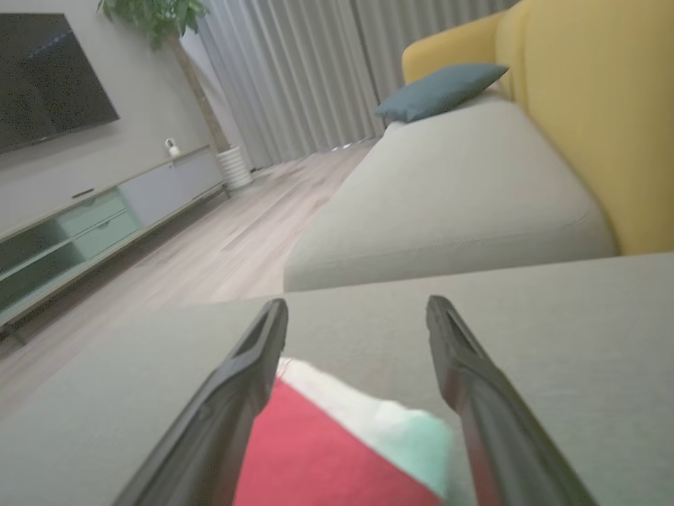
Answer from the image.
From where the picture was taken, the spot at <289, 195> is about 266.5 centimetres away.
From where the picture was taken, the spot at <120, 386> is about 40.2 centimetres away.
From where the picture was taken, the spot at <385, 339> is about 31.4 centimetres away.
